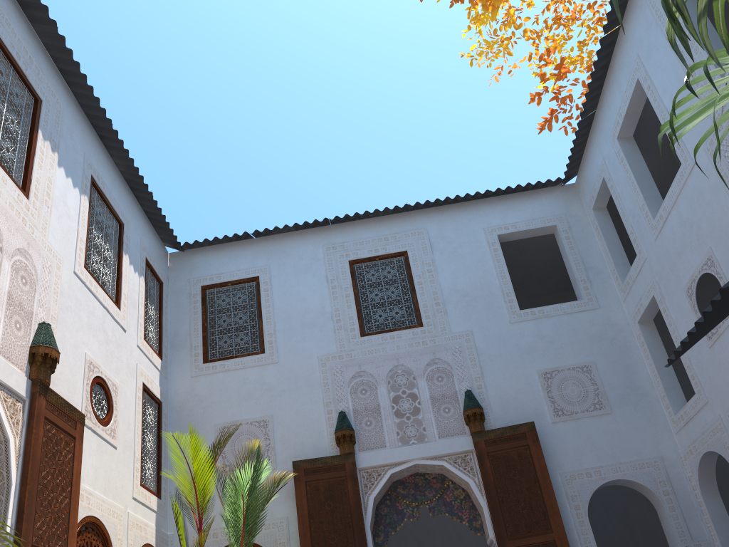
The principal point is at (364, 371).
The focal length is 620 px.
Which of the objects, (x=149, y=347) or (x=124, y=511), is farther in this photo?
(x=149, y=347)

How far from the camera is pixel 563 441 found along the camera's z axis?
566 cm

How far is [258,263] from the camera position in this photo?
688 centimetres

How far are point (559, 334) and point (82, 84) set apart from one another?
15.7 ft

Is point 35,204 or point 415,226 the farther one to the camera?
point 415,226

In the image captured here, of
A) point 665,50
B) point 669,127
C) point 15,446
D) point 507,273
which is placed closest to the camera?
point 669,127

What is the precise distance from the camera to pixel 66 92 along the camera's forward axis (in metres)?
5.04

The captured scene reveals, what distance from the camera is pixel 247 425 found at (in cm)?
601

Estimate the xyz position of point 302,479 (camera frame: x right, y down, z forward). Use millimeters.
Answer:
(-553, 966, 5601)

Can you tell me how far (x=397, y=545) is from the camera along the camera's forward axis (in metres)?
7.64

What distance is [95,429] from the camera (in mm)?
4543

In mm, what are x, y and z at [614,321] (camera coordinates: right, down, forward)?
(2464, -498, 6159)

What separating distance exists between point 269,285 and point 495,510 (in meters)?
3.31

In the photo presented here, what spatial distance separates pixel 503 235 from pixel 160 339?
3.79m

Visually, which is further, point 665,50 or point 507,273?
point 507,273

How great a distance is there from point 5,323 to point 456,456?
12.3 feet

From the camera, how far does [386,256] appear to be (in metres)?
6.76

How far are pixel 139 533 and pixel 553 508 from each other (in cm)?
342

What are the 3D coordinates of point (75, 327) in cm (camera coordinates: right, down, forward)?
(-209, -32, 451)

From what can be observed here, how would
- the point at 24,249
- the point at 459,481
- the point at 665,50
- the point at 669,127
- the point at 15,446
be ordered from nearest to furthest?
the point at 669,127 < the point at 15,446 < the point at 24,249 < the point at 665,50 < the point at 459,481

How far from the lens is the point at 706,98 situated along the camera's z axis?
89.3 inches

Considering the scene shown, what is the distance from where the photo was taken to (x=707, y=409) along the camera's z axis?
4.94 metres

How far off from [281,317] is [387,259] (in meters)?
1.31
